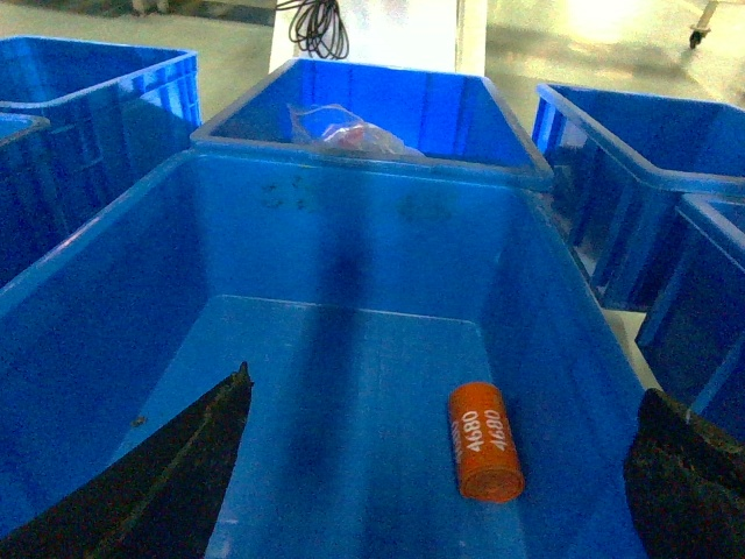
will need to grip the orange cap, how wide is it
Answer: 4.1 cm
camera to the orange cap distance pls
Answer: 33.1 cm
